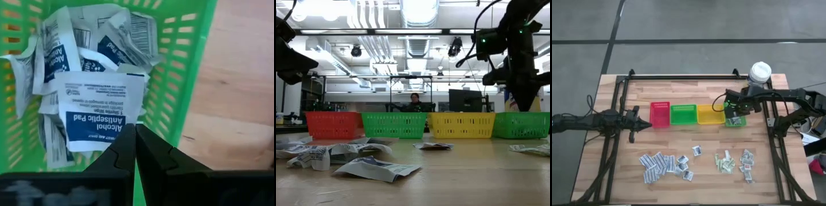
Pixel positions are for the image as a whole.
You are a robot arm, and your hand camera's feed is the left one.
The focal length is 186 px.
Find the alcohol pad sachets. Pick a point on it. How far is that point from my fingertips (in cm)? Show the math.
Where the fingertips would meet: at (139, 134), depth ≈ 10.9 cm
Alcohol pad sachets: at (94, 108), depth ≈ 11.3 cm
Ahead = object depth - fingertip depth = 11.3 - 10.9 = 0.4 cm
Right of the fingertips ≈ -2.7 cm
Down from the fingertips ≈ -1.5 cm
Straight-line distance = √(ahead² + right² + down²) = √(0.4² + (-2.7)² + (-1.5)²) = 3.1 cm
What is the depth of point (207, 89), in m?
0.167
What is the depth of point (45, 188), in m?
0.035
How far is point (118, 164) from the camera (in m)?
0.061
